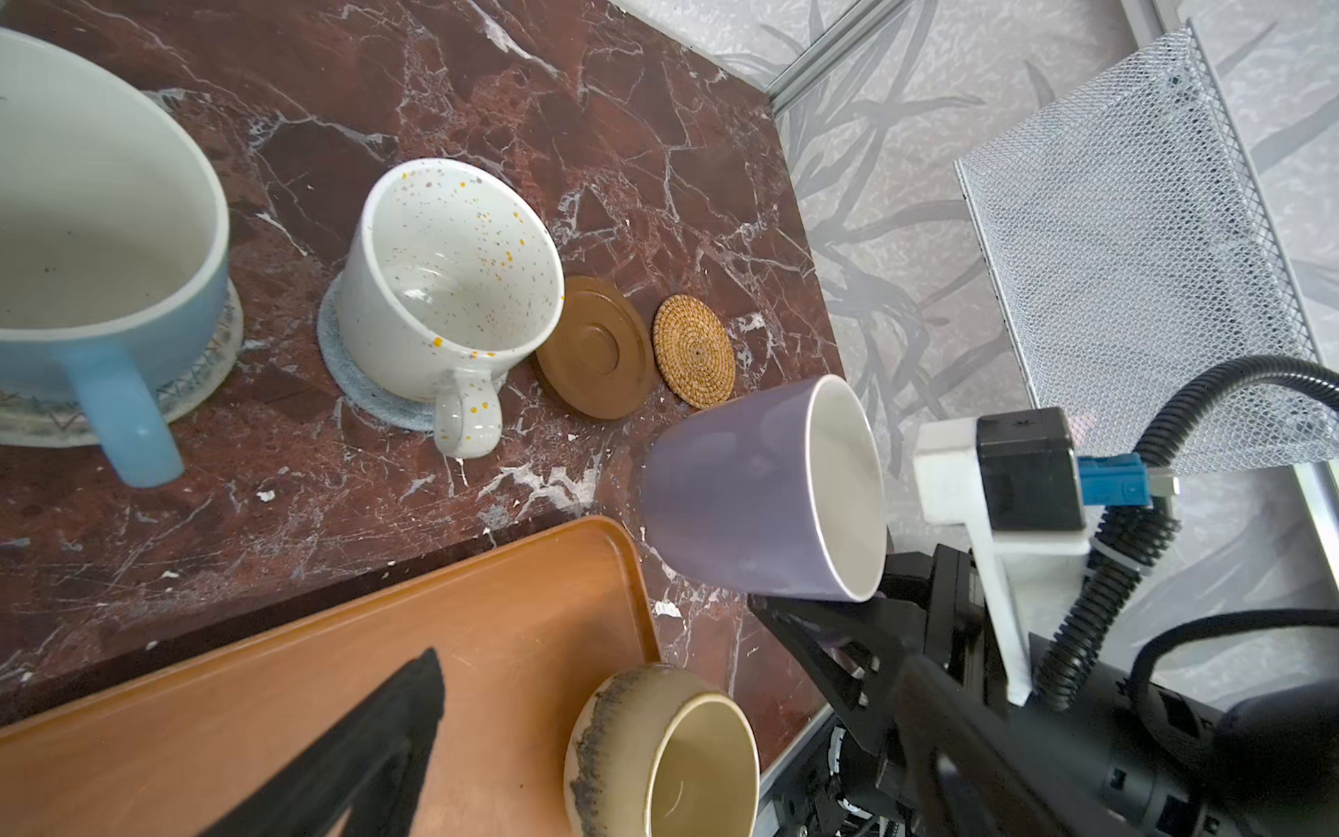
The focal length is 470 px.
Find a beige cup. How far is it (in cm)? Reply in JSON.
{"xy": [667, 713], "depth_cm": 24.1}
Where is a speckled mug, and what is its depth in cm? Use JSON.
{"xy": [448, 303], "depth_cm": 29.0}
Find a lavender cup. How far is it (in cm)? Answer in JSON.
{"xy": [764, 480], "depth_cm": 17.9}
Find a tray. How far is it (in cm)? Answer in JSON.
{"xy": [146, 757], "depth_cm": 18.2}
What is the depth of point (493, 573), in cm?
28.3
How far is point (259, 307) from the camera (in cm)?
24.0
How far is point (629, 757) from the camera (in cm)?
23.2
